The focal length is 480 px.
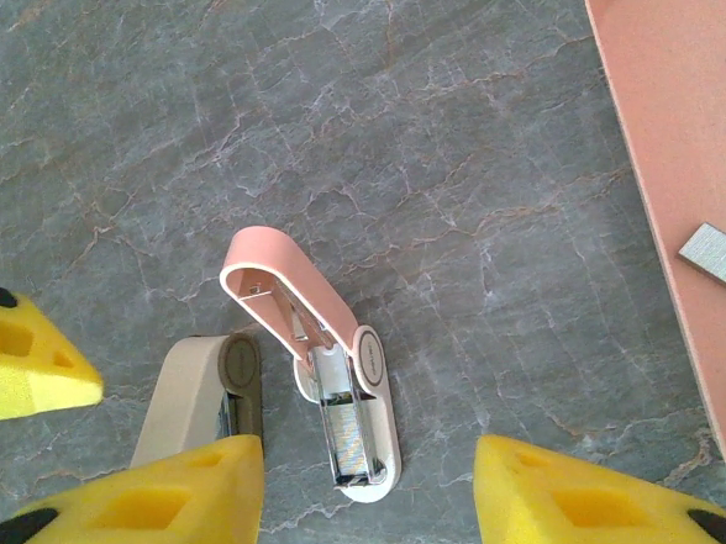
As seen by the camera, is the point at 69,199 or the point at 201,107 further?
the point at 69,199

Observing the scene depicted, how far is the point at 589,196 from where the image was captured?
16.8 centimetres

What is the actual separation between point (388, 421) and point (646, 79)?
0.15 m

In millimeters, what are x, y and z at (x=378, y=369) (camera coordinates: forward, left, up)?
(184, -6, -37)

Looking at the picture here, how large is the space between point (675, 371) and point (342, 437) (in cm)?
11.5

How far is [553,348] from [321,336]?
0.08 m

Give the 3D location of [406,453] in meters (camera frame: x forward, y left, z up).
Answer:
(0.186, -0.017, -0.070)

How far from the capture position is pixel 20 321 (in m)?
0.15

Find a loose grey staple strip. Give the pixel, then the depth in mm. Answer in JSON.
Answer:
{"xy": [720, 257], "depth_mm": 145}

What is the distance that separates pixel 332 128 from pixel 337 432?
127 millimetres

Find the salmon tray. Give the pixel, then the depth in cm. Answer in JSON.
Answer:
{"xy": [659, 135], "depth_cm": 15.9}

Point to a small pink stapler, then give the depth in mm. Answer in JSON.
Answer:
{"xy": [315, 343], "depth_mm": 179}

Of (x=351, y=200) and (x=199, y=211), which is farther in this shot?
(x=199, y=211)

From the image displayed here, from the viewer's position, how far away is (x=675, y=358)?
15.3 cm

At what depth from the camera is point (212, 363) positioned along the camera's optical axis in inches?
7.61

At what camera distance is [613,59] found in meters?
0.17

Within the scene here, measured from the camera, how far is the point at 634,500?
0.07m

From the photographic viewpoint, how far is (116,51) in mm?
273

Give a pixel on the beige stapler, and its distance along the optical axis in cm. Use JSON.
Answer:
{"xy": [201, 399], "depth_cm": 18.6}

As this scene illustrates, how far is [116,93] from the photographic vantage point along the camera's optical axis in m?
0.27

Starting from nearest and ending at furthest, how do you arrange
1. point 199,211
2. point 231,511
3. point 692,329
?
1. point 231,511
2. point 692,329
3. point 199,211
